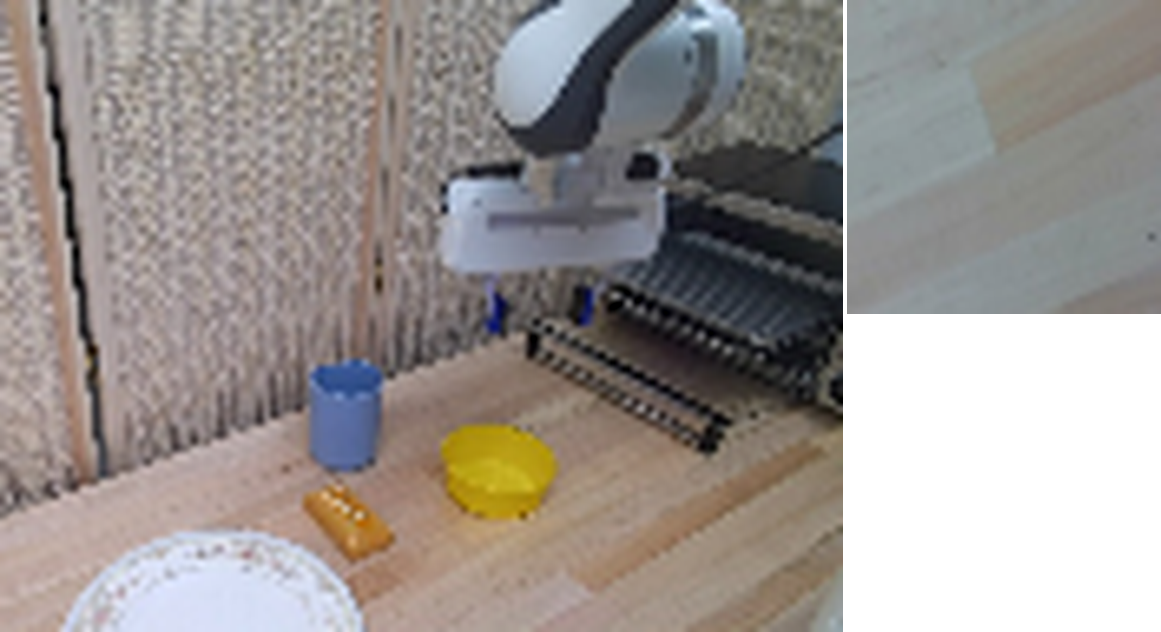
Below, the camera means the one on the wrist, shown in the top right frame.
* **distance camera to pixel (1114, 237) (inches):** 12.9
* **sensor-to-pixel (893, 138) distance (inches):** 11.9
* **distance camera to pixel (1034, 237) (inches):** 12.9
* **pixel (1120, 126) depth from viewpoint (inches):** 11.9
